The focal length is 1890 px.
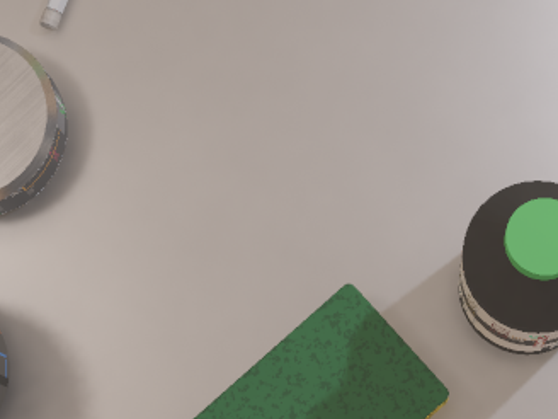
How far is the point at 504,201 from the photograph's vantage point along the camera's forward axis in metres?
0.773

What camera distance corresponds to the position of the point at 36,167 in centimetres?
87.1

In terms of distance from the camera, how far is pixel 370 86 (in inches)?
35.40

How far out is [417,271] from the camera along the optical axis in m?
0.882

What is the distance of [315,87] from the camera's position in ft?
2.956

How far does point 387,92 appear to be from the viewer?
89.8 centimetres
